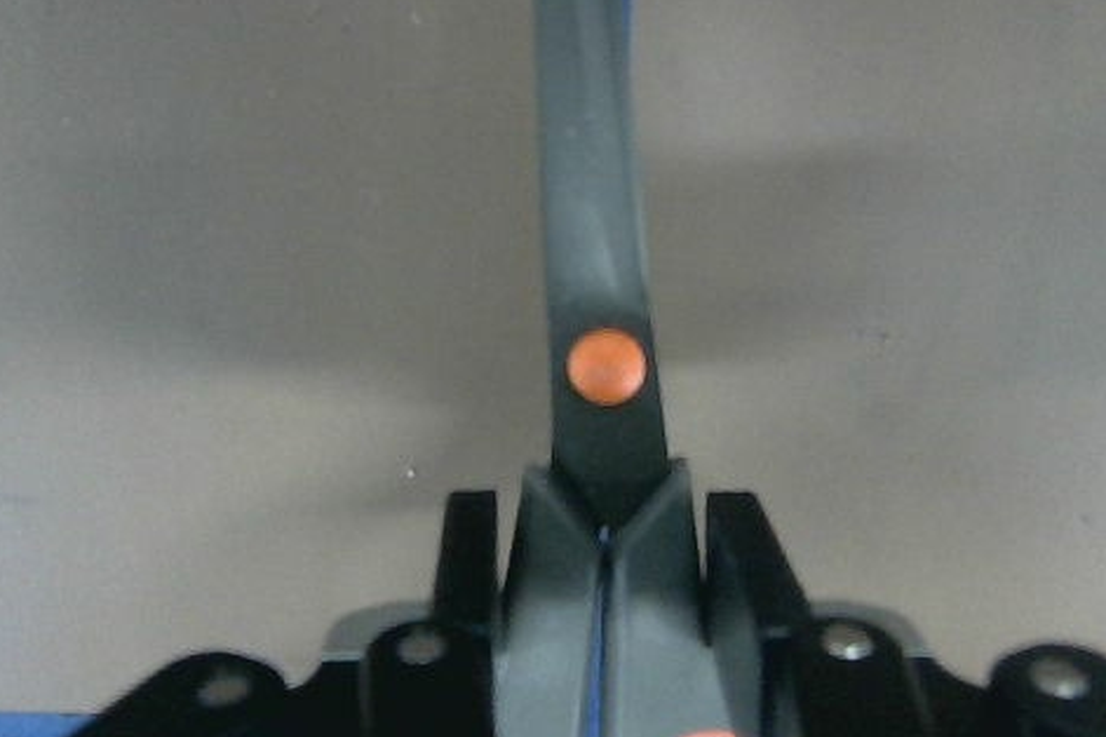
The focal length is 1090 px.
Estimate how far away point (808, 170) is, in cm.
18.6
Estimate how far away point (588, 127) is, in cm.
13.6
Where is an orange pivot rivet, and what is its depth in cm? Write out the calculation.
Pixel: (604, 362)
Edge pixels: (607, 327), (607, 407)
Span in the image = 407 - 327 = 80 px
Actual span ≈ 1.1 cm
Depth = focal length × actual span / span in the image = 1090 × 1.1 / 80 = 15.0 cm
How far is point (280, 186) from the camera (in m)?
0.19
